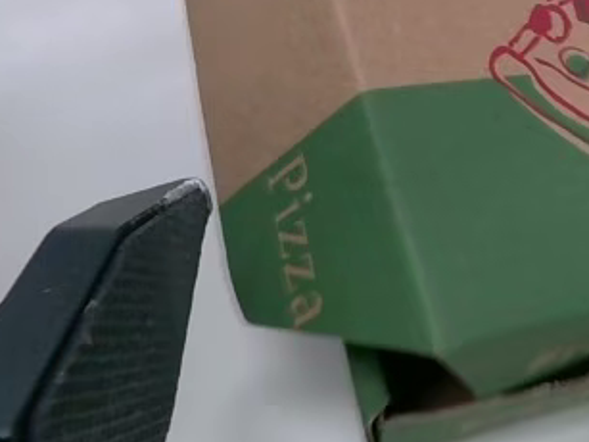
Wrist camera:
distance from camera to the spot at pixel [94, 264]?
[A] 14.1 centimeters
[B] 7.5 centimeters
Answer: B
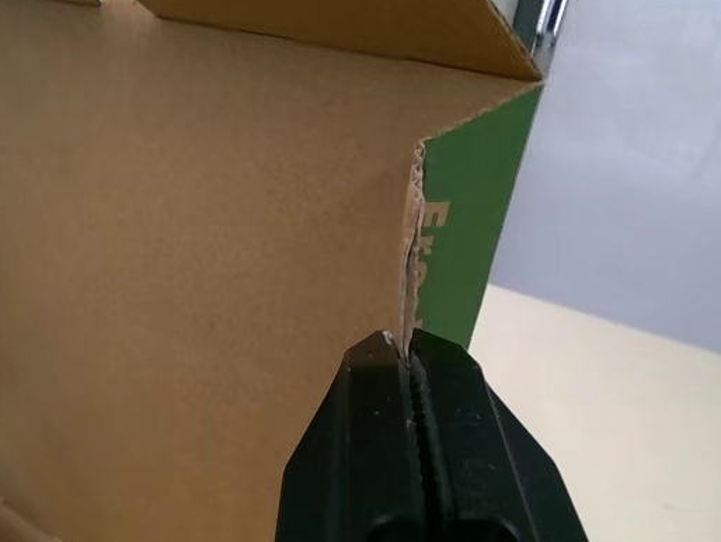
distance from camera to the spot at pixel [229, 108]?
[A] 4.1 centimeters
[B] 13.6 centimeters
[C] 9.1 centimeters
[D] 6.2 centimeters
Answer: B
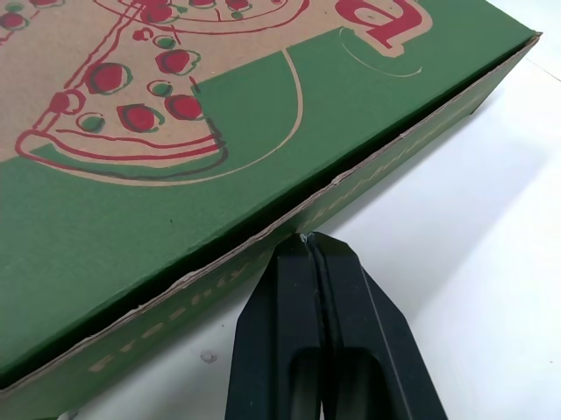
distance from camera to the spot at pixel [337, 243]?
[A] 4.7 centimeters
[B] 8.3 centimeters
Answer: B
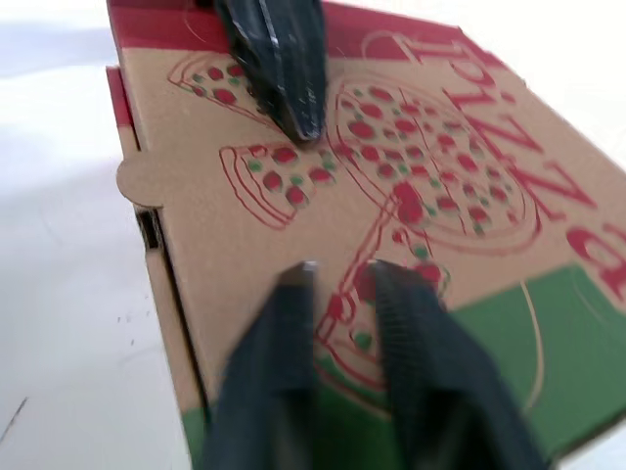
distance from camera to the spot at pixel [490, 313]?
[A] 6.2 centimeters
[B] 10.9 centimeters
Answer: B
